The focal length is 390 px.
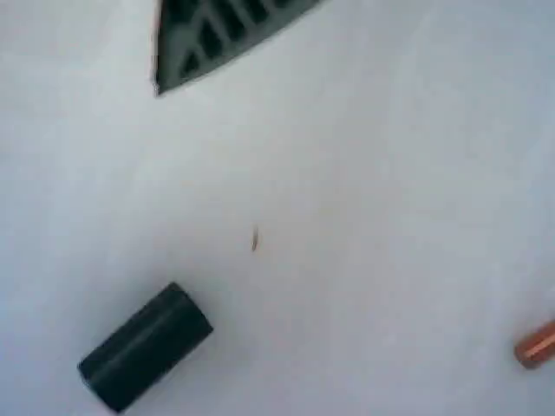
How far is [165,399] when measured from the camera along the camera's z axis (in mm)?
248

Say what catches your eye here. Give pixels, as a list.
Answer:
- sleeve [142, 347]

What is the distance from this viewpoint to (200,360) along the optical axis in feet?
0.820

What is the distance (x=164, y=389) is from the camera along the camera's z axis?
248mm
